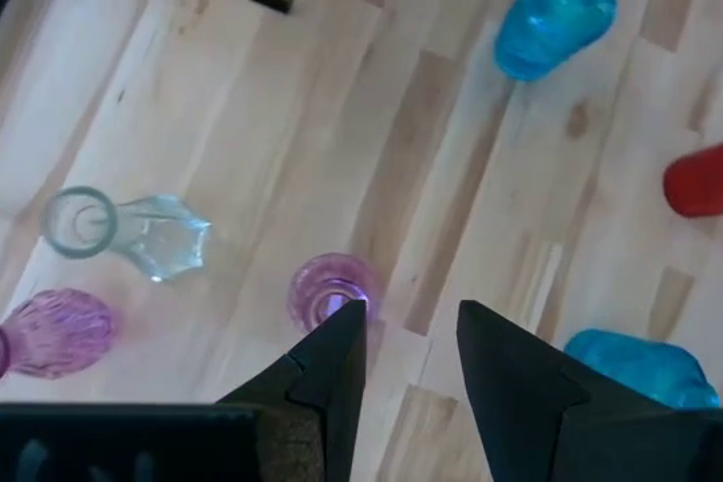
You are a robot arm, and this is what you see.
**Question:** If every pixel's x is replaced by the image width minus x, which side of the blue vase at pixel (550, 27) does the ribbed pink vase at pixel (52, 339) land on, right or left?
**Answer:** Right.

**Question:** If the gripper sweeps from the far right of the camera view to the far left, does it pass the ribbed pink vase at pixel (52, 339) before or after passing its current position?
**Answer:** After.

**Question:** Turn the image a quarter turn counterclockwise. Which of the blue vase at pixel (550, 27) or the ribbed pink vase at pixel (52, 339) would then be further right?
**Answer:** The ribbed pink vase.

